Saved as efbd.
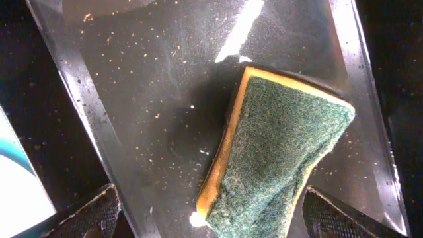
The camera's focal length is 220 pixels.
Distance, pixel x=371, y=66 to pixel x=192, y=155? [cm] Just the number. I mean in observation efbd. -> 11.5
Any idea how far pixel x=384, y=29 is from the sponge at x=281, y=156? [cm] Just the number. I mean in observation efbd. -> 8.0
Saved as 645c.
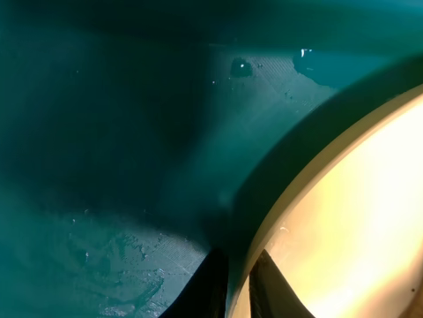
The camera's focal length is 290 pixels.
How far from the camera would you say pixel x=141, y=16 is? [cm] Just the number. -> 7.1
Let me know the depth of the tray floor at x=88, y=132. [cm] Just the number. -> 8.2
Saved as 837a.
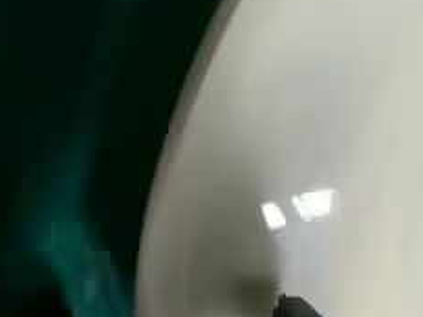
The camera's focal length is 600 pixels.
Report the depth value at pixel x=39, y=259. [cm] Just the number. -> 8.8
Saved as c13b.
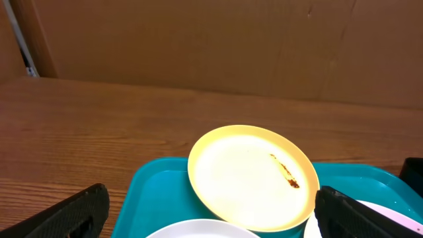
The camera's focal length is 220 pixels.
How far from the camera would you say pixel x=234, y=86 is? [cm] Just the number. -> 61.3
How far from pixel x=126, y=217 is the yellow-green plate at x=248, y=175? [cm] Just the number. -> 17.5
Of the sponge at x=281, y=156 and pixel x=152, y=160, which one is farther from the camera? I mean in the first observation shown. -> pixel x=152, y=160
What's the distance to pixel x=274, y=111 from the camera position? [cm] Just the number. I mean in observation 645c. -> 8.1
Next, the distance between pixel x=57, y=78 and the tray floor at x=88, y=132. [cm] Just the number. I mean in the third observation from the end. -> 1.6
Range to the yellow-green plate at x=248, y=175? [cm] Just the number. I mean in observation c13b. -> 32.5
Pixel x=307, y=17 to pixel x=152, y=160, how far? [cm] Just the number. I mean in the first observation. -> 12.6
